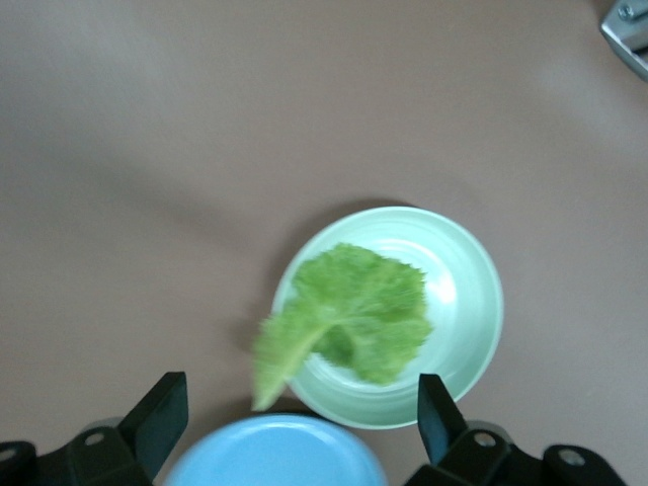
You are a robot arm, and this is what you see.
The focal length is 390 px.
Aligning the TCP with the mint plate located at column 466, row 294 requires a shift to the right.
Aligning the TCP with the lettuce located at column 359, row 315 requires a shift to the right.
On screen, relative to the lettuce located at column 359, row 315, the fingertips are lower.
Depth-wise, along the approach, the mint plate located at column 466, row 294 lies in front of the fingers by 0.187 m.
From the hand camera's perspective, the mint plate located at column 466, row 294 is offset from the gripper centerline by 0.004 m up.
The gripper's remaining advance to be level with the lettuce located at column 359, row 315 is 0.173 m.
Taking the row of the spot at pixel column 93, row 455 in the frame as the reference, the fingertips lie above it.
